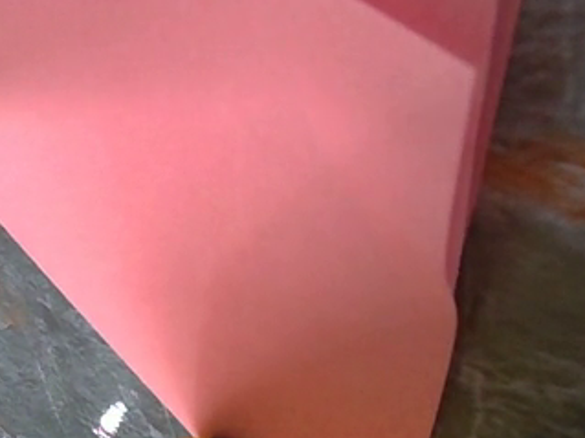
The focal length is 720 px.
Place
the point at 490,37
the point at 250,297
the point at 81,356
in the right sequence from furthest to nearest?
the point at 81,356 → the point at 250,297 → the point at 490,37

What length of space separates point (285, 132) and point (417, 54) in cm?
1.4

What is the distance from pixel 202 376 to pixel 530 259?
0.042 m

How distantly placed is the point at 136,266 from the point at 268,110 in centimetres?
3.0

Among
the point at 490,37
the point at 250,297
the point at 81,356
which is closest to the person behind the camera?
the point at 490,37

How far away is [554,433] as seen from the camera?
0.204 feet

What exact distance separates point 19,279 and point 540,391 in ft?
0.262

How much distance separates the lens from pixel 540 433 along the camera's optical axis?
0.063 m

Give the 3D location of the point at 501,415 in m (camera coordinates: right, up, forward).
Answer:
(0.018, -0.017, 0.065)

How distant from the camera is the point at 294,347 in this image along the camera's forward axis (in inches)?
2.84

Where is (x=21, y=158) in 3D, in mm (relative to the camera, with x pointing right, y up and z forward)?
(-33, 7, 84)

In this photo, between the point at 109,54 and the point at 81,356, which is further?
the point at 81,356

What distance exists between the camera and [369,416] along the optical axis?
72 mm

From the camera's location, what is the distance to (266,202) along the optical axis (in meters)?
0.066

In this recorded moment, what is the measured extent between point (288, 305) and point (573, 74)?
0.033 metres

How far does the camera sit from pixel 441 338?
0.064m

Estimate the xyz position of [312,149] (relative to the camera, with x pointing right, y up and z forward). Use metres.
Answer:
(0.002, 0.006, 0.060)

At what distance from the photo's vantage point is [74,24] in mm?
68

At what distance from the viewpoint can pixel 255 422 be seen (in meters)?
0.082

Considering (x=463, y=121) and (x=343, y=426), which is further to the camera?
(x=343, y=426)

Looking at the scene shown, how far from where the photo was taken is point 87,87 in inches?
2.80
